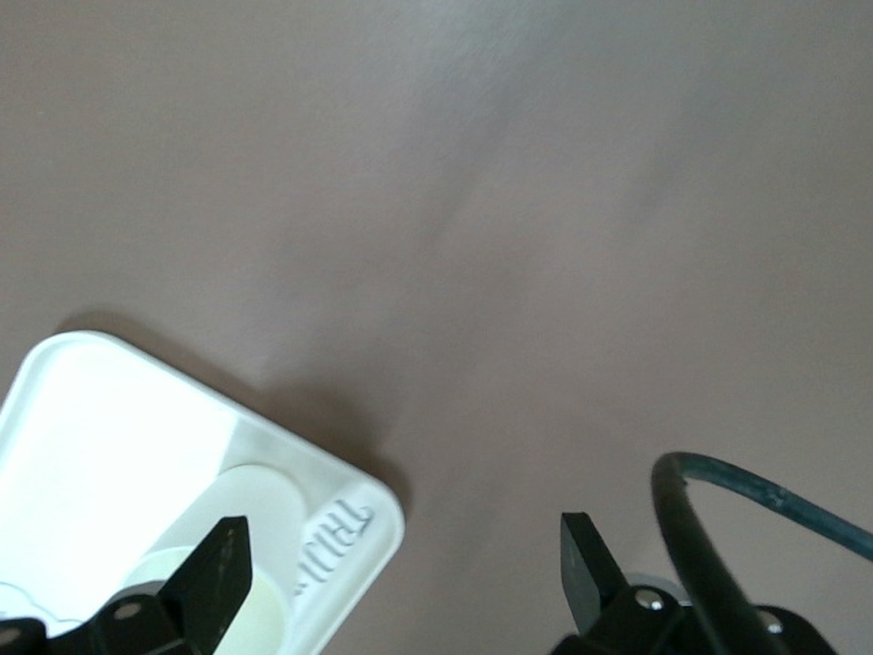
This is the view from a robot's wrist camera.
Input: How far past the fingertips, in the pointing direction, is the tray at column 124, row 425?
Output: Only counting the approach direction, the tray at column 124, row 425 is forward of the fingertip plane by 0.127 m.
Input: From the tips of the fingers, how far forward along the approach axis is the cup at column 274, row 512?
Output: Projected onto the approach axis, the distance from the fingertips to the cup at column 274, row 512 comes to 0.112 m.
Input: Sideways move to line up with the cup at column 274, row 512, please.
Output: The lateral offset of the cup at column 274, row 512 from the gripper fingertips is 0.076 m to the left.
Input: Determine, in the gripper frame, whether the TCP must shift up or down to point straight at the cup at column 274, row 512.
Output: In the gripper's frame, pointing straight at the cup at column 274, row 512 requires the gripper to move down.
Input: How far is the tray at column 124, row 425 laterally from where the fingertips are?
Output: With respect to the gripper tips, the lateral displacement of the tray at column 124, row 425 is 0.162 m to the left.
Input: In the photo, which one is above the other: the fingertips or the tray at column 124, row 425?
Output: The tray at column 124, row 425 appears above the fingertips in the photo.
